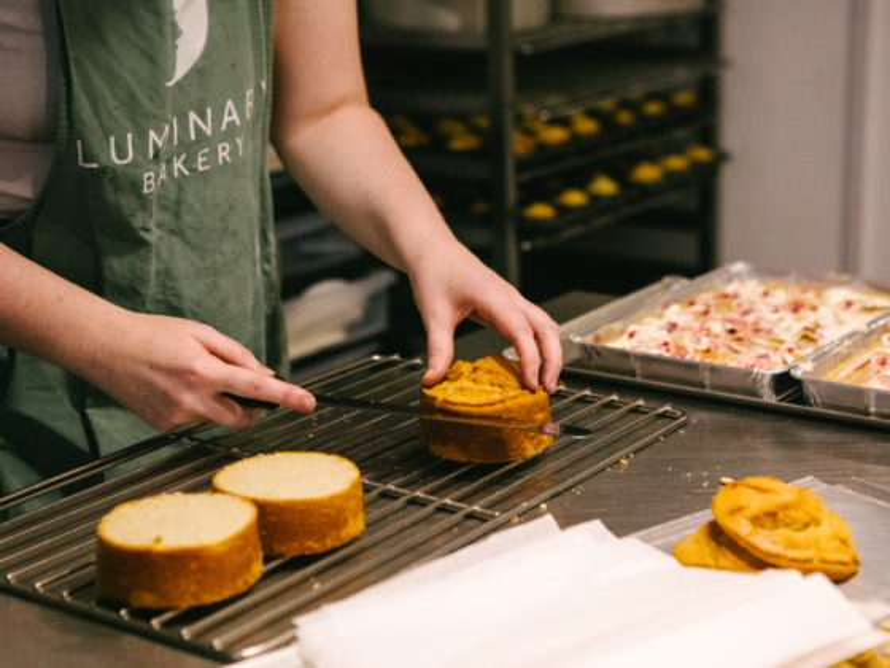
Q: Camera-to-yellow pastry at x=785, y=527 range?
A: 5.3ft.
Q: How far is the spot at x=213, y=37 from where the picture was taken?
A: Close to 7.2ft.
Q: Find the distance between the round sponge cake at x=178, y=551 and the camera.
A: Roughly 5.2ft.
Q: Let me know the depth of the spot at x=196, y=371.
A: Maybe 5.8ft.
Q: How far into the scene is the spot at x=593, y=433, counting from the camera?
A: The spot at x=593, y=433 sits about 6.4ft away.
